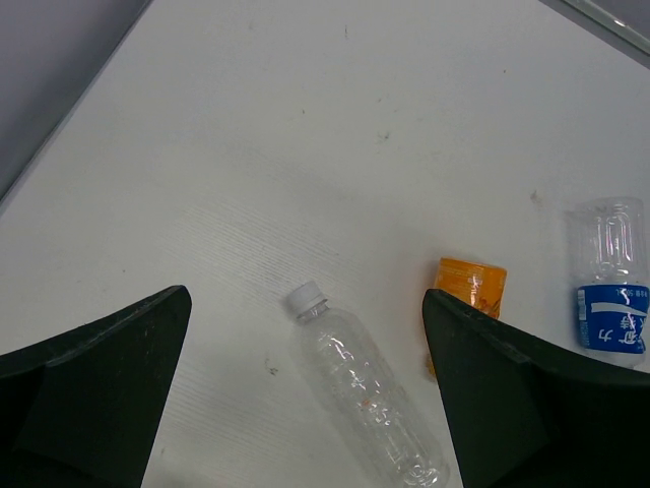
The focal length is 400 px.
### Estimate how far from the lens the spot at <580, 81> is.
496 millimetres

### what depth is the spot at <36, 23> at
348 millimetres

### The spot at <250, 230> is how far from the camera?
389 millimetres

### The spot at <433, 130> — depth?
445 millimetres

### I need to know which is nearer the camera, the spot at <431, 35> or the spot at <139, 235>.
The spot at <139, 235>

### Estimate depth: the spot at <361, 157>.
423 millimetres

